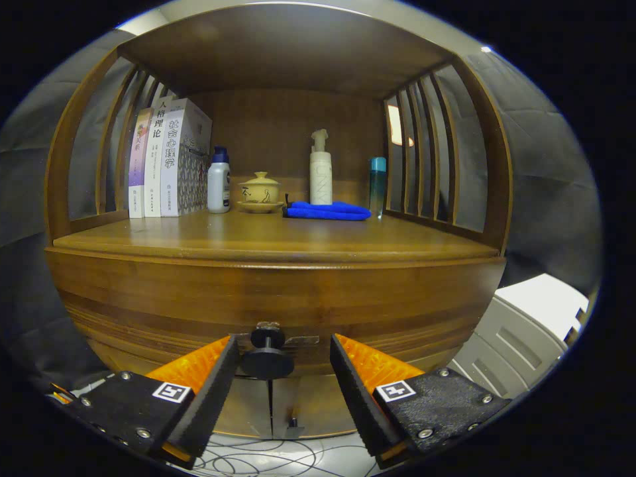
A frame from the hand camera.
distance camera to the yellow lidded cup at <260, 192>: 0.404 meters
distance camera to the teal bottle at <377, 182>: 0.480 meters
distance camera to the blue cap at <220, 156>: 0.368 meters
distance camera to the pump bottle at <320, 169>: 0.450 meters
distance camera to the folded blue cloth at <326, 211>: 0.386 meters
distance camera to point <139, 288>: 0.114 meters
